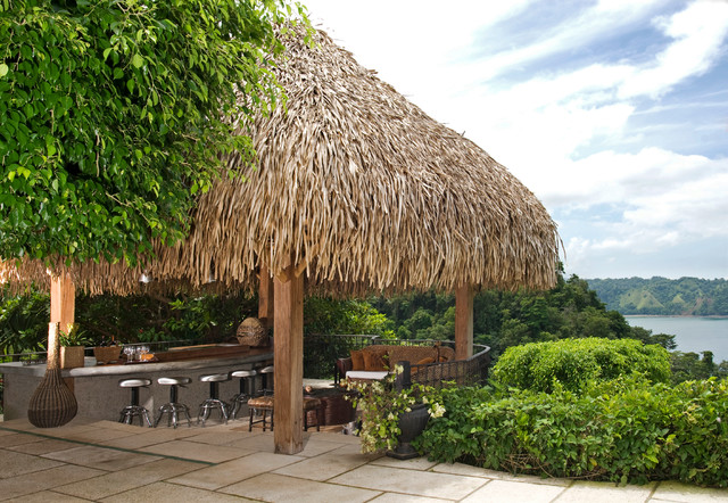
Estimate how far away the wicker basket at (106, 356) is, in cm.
803.1
